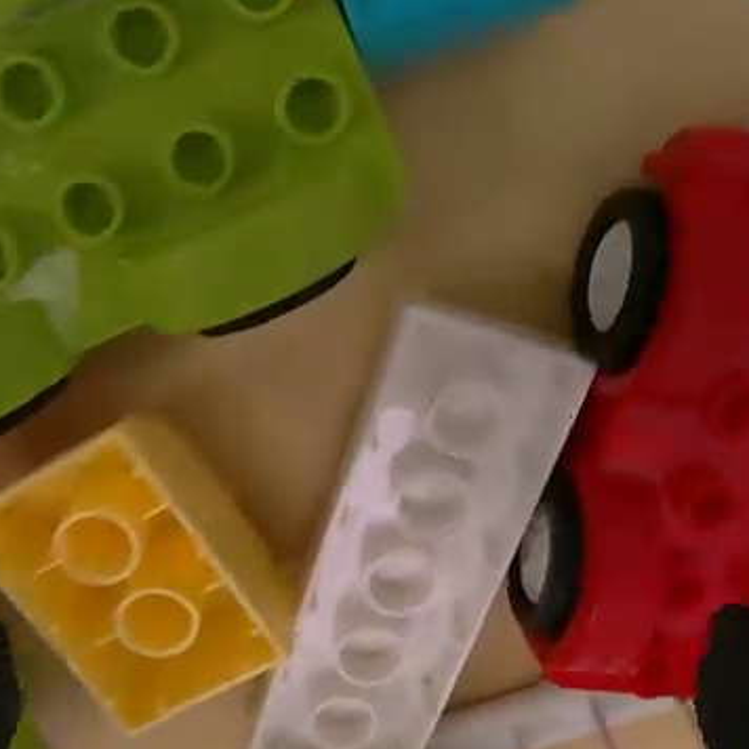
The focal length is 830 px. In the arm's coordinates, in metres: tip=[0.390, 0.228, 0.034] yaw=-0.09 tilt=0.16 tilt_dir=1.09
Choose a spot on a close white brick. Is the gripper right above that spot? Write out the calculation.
Close white brick: at (415, 550)
Going straight down, the gripper lands at: (341, 485)
Error right in the picture ~ 0.012 m
Error up in the picture ~ -0.013 m
Picture right, in the arm's axes = (cos(yaw), sin(yaw)) = (cos(-0.09), sin(-0.09)) = (0.996, -0.090)
Picture up, in the arm's axes = (-sin(yaw), cos(yaw)) = (0.090, 0.996)
Move = error right * picture right + error up * picture up = 0.012 * (0.996, -0.090) + (-0.013) * (0.090, 0.996) = (0.011, -0.014) m
Goal = tip + move = (0.390, 0.228) + (0.011, -0.014) = (0.401, 0.214) m
Distance to move = sqrt(0.011**2 + (-0.014)**2) = 0.018 m
Lined up (within 0.02 m)? 0.018 < 0.02, so yes
